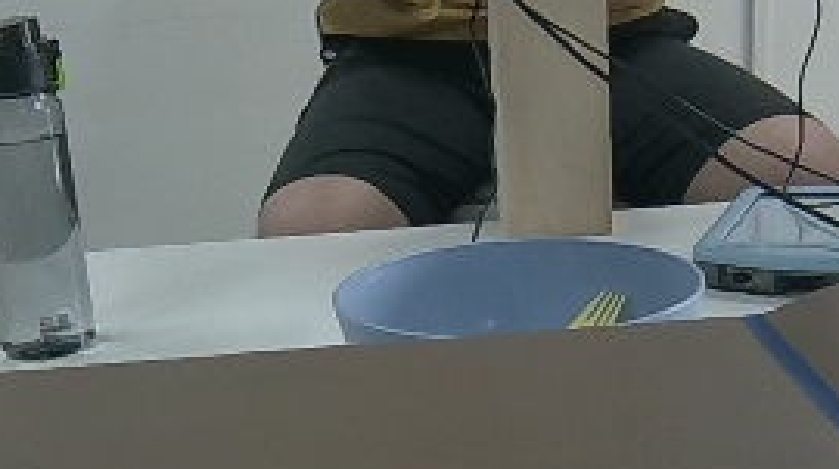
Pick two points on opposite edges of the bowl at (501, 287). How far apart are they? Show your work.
Physical size ≈ 19.6 cm
Edge pixels: (333, 300), (696, 270)
Size in the image = sqrt((696 - 333)^2 + (300 - 270)^2) = 364 px
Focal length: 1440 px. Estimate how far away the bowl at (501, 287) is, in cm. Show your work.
Distance from the camera = focal length * physical size / size in the image = 1440 * 19.6 / 364 = 77.5 cm
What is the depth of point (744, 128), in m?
1.437
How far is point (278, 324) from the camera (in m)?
1.073
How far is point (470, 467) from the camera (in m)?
0.522
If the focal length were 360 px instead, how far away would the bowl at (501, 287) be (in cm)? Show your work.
Distance from the camera = focal length * physical size / size in the image = 360 * 19.6 / 364 = 19.4 cm
